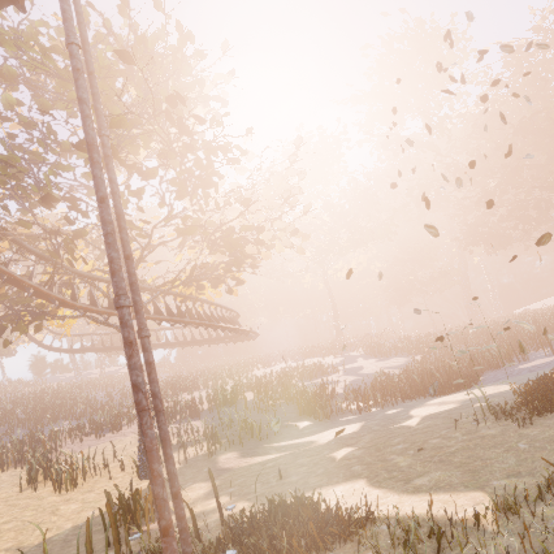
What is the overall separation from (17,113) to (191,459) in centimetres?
1587

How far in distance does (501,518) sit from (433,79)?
57225 mm

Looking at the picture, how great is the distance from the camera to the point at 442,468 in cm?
818

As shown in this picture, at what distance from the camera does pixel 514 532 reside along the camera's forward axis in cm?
526

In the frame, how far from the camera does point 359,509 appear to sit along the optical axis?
6.61 meters

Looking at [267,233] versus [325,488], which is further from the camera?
[267,233]

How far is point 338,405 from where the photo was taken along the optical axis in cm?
2239

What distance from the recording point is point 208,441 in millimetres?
18298

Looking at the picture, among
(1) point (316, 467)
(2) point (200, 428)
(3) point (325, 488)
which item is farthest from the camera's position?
(2) point (200, 428)

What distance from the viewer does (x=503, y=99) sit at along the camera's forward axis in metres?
49.8

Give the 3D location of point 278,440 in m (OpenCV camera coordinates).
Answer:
(0.09, 7.02, 17.74)

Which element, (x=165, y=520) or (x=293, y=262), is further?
(x=293, y=262)

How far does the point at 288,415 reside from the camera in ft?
70.6

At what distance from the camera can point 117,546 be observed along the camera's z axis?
7.28m

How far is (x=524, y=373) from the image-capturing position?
17.5 meters

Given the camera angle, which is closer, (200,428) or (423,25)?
(200,428)

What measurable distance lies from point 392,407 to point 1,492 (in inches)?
678

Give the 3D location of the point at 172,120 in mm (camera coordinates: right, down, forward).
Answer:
(-3263, -4880, 13113)

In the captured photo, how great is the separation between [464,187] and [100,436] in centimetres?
4519

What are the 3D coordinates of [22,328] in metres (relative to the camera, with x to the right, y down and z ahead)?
(-11.54, 2.34, 18.96)

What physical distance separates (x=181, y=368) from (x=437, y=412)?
52.5 m

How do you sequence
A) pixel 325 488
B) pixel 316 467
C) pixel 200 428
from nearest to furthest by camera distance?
pixel 325 488
pixel 316 467
pixel 200 428

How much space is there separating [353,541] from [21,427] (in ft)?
113
